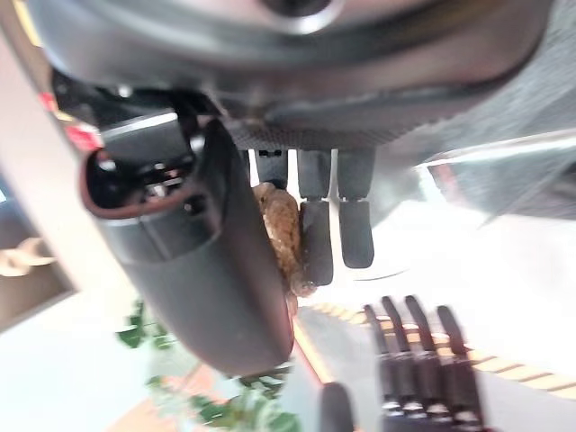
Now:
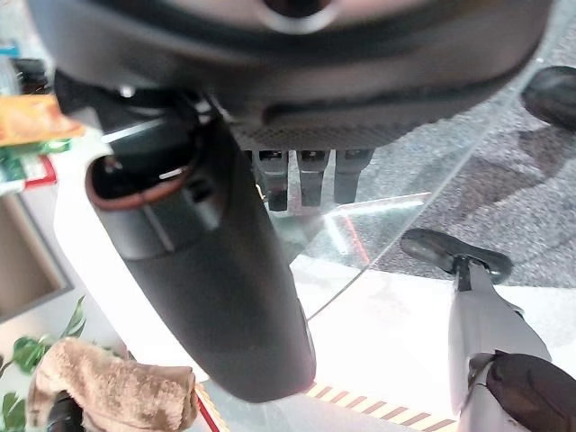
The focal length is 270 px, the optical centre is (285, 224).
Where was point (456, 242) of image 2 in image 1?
out of view
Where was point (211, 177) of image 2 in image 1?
on the gripper
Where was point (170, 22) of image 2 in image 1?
on the gripper
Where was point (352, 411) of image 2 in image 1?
hidden
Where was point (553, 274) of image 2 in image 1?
out of view
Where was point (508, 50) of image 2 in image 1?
on the gripper
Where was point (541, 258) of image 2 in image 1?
out of view
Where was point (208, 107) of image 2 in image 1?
on the gripper
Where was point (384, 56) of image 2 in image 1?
on the gripper
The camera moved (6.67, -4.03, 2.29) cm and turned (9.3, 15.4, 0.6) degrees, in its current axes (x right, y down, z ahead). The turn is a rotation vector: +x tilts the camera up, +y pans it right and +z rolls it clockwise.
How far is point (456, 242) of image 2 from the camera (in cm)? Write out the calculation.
Match in image 1: out of view, so can't triangulate
Estimated depth ≈ 57.5 cm
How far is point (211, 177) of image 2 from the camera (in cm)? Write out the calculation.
Match in image 1: it moves with the camera, so can't triangulate
Estimated depth ≈ 6.0 cm
